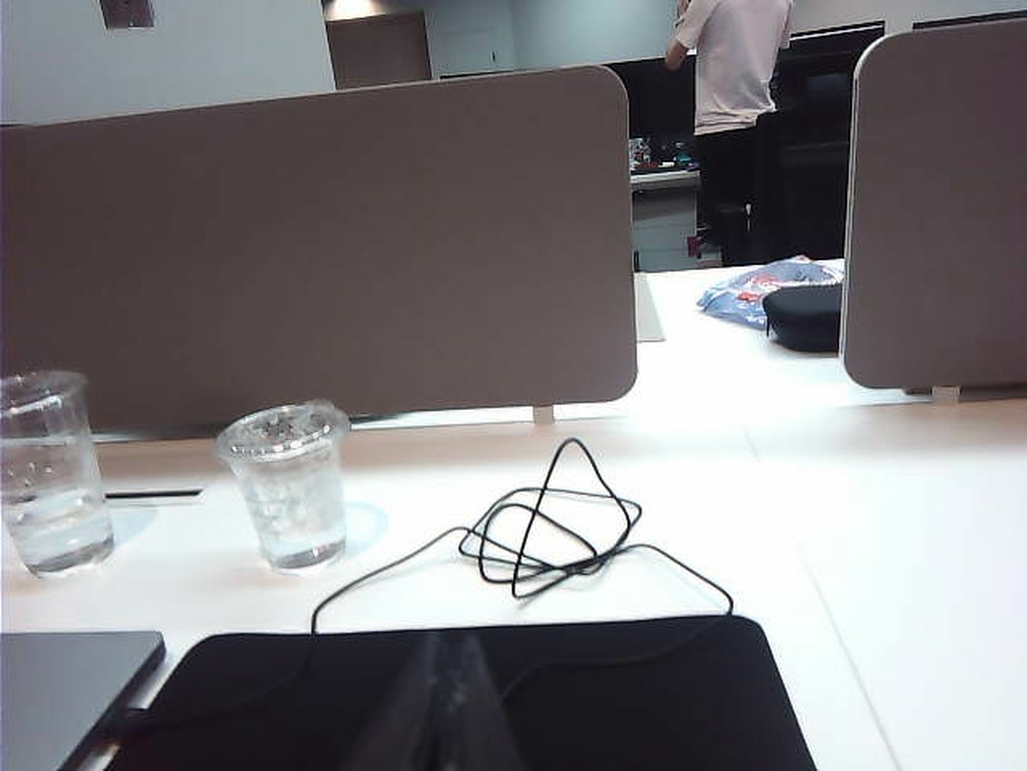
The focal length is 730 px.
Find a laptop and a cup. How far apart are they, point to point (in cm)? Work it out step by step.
Laptop: pixel (69, 681), depth ~ 42.9 cm
Cup: pixel (52, 489), depth ~ 55.6 cm
Difference in the image plane ~ 13.1 cm
Depth difference = 55.6 - 42.9 = 12.7 cm
Straight-line distance = sqrt(difference in the image plane**2 + depth difference**2) = sqrt(13.1**2 + 12.7**2) = 18.2 cm
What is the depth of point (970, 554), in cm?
49.3
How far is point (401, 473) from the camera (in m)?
0.697
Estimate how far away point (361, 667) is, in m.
0.439
